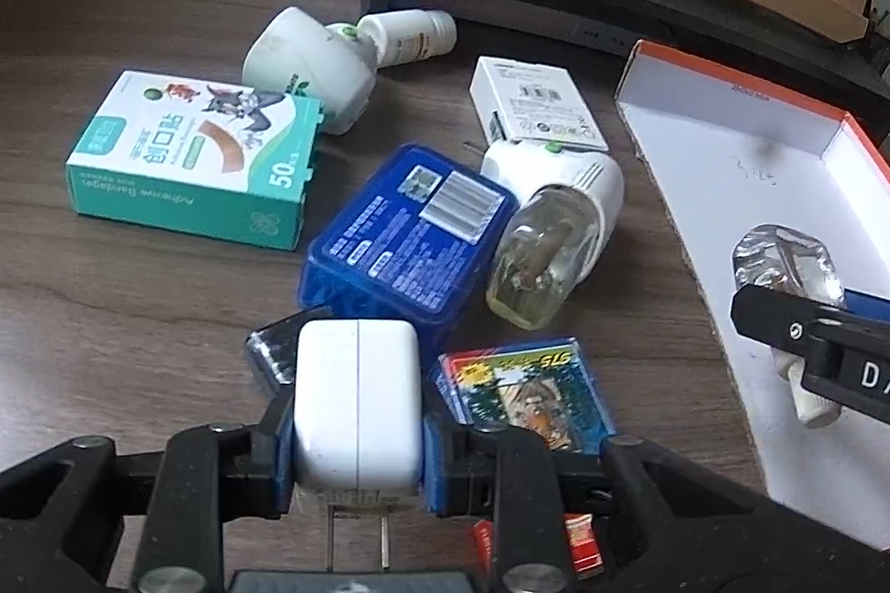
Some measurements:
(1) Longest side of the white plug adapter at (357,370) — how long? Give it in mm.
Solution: It measures roughly 40 mm.
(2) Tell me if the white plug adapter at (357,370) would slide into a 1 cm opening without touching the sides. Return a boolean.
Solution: False
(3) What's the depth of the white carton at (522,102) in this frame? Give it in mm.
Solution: Somewhere near 320 mm.
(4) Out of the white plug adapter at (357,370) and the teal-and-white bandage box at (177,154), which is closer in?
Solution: The white plug adapter, by the look of it.
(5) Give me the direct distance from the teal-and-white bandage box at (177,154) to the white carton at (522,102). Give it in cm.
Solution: 18.6 cm
